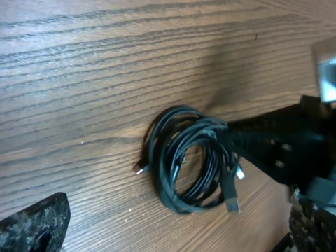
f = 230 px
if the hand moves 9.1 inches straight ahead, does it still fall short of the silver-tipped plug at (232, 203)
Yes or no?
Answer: no
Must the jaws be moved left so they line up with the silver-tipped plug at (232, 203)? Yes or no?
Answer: no
